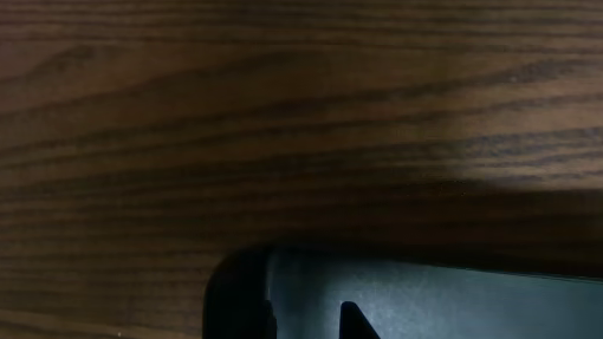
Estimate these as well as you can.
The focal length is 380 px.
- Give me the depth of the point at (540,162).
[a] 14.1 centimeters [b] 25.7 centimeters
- [a]
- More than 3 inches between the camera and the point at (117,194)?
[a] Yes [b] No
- [a]
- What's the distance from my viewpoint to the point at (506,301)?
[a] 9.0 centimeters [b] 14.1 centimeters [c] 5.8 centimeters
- [b]
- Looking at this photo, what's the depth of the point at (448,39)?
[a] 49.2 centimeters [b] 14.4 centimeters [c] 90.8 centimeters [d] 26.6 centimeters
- [b]
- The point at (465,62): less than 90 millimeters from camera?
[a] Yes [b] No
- [b]
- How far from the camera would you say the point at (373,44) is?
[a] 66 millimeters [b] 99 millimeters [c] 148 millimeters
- [c]
